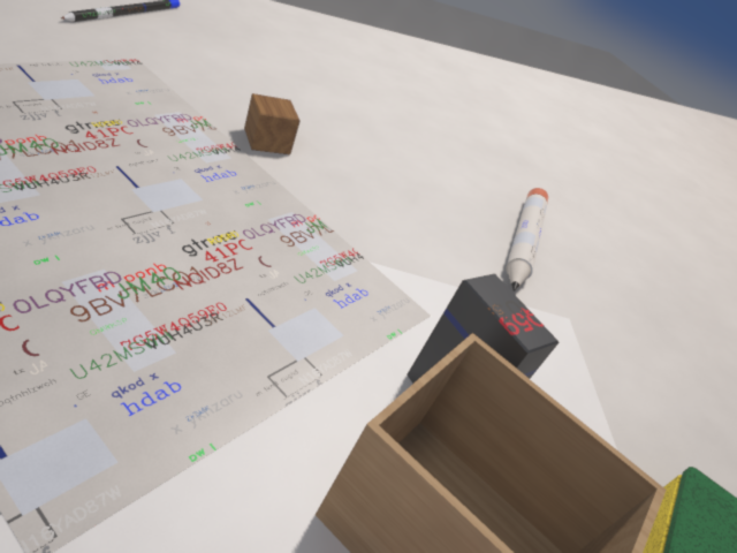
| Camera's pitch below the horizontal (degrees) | 37 |
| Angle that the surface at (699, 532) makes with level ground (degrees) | 0 |
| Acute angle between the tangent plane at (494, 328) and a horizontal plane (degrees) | 90 |
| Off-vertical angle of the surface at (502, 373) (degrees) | 0 |
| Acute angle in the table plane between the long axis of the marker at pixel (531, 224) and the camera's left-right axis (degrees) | 69 |
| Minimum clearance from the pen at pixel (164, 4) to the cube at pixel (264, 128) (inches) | 6.5 |
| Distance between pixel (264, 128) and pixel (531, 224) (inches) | 7.7 |
